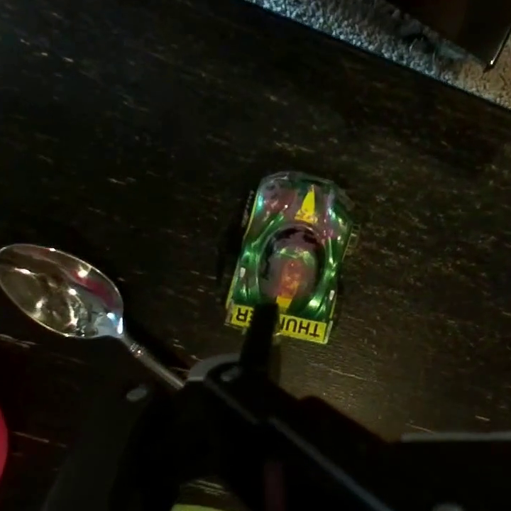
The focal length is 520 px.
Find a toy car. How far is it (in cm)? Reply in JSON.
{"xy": [300, 231], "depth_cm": 25.3}
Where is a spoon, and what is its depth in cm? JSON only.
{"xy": [57, 288], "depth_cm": 26.9}
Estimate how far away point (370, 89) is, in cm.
27.8
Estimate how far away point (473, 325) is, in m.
0.310
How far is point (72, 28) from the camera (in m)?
0.262
